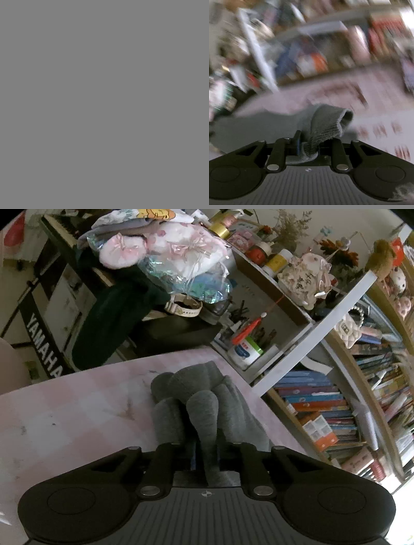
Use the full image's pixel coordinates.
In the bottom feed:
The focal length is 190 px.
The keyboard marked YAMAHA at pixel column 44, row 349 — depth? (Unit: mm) 552 mm
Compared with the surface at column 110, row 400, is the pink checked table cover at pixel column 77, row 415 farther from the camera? no
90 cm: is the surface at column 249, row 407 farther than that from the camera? no
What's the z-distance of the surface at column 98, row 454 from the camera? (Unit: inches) 4.4 in
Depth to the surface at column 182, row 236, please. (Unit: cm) 31.0 cm
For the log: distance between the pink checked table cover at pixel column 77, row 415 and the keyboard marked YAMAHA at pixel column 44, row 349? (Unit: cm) 72.6 cm
